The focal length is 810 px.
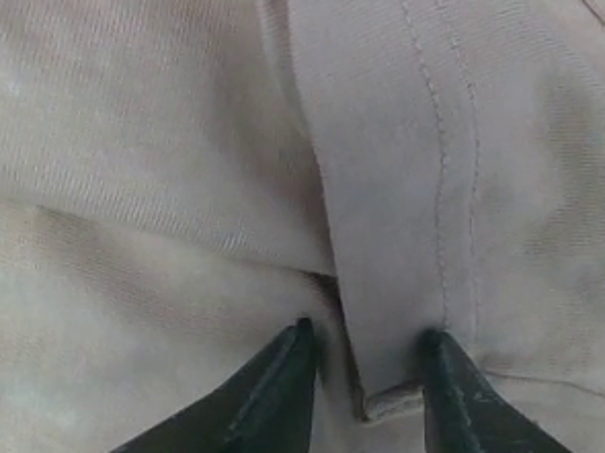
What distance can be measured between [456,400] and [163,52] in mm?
73

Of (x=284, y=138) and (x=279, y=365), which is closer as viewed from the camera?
(x=279, y=365)

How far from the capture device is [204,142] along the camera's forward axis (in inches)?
5.41

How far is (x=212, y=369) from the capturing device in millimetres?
153

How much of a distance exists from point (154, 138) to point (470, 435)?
0.240 ft

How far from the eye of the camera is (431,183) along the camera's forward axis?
0.465 feet

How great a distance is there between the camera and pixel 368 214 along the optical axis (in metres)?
0.143

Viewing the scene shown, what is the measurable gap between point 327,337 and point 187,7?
0.210 ft

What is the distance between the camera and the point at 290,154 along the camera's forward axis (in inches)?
5.62

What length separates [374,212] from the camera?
0.143m

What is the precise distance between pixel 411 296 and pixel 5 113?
7.4 cm

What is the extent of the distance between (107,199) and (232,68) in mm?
30

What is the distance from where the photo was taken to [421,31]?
136 mm

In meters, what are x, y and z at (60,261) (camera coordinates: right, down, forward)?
(-0.041, 0.006, 0.145)

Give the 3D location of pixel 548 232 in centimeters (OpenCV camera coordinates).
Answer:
(4.6, 0.1, 14.7)

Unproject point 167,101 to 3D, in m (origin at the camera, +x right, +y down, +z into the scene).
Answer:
(-0.022, -0.020, 0.135)

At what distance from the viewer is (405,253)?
0.145 m

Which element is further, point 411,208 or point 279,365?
point 411,208

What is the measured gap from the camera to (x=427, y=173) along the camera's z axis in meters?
0.141

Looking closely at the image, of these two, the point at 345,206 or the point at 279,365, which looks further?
the point at 345,206
